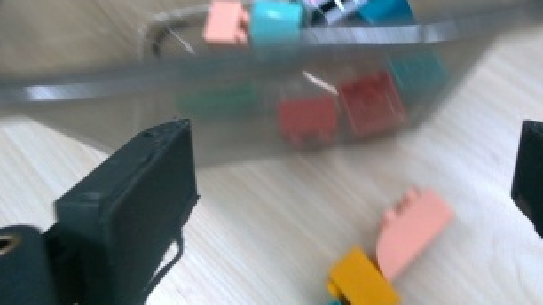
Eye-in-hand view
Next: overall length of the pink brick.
4.5 cm.
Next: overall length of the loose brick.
4.5 cm.
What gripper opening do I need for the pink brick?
2.6 cm.
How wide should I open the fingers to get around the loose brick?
2.6 cm.
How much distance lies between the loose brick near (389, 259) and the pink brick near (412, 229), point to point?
1.9 cm.
